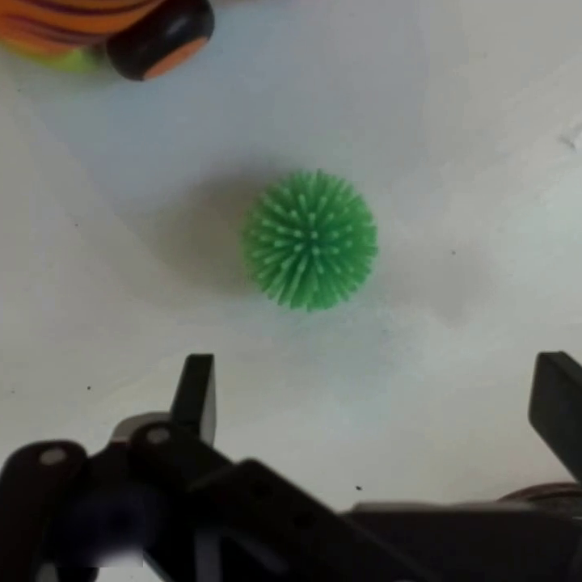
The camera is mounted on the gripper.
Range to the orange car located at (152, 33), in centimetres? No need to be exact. 14
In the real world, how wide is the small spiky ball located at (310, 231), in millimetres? 38
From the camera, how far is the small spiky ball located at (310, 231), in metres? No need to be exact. 0.16
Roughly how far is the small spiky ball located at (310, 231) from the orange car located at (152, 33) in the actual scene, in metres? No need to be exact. 0.06
